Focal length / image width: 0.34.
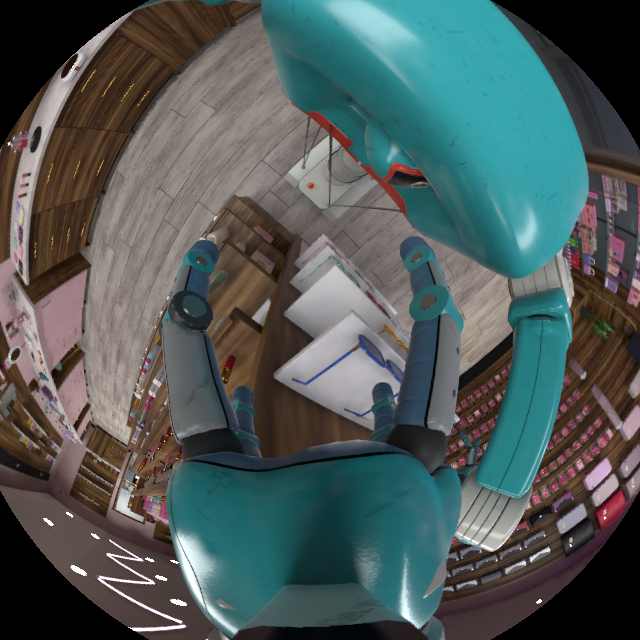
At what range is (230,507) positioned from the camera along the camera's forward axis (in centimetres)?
2.4

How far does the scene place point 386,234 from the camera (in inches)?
58.24

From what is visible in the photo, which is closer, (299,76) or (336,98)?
(299,76)

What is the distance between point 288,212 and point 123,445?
23.940 feet

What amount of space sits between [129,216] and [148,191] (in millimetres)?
305

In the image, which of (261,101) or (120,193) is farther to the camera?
(120,193)

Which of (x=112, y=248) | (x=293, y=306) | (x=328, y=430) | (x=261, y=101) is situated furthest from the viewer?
(x=112, y=248)

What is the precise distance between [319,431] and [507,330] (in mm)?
2964

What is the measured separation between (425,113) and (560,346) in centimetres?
26.0

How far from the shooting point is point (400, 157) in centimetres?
16.9

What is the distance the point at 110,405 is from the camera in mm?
2680

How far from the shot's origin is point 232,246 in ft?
1.960

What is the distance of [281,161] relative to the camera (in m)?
1.171

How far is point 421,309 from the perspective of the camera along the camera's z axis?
6.3 cm

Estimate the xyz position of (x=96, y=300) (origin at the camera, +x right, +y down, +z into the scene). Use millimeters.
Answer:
(-2566, -224, 1558)

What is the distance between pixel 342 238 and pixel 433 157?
4.698 feet

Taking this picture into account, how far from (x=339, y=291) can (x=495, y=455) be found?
16.64 inches

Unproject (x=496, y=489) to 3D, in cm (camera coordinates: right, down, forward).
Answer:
(18.1, 17.4, 12.2)

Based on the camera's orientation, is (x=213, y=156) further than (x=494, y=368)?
No

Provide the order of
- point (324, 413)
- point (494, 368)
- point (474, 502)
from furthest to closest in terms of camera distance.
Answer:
1. point (494, 368)
2. point (324, 413)
3. point (474, 502)

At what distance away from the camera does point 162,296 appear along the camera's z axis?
1630 mm

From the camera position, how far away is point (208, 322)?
0.061m

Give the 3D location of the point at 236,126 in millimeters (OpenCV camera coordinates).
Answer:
(-566, -1311, 990)
